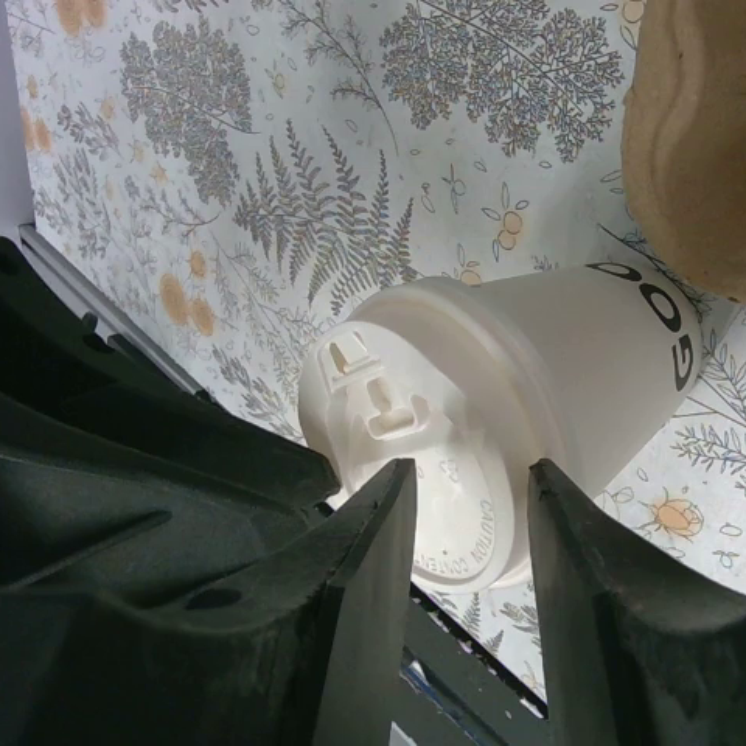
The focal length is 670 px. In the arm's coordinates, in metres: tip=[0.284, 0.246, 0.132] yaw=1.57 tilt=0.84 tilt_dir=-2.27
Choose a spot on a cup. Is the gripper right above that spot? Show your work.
Cup: at (502, 373)
Where the gripper would land: (576, 403)
Gap right in the image ≈ -0.003 m
Gap up in the image ≈ 0.017 m
Image right, in the arm's axes = (cos(yaw), sin(yaw)) = (cos(1.57), sin(1.57)) = (0.001, 1.000)
Image up, in the arm's axes = (-sin(yaw), cos(yaw)) = (-1.000, 0.001)
Move = gap right * image right + gap up * image up = -0.003 * (0.001, 1.000) + 0.017 * (-1.000, 0.001) = (-0.017, -0.003) m
Target = tip + move = (0.284, 0.246) + (-0.017, -0.003) = (0.267, 0.243) m
Length of the move = sqrt((-0.017)^2 + (-0.003)^2) = 0.017 m
Lined up (within 0.02 m)? 0.017 < 0.02, so yes
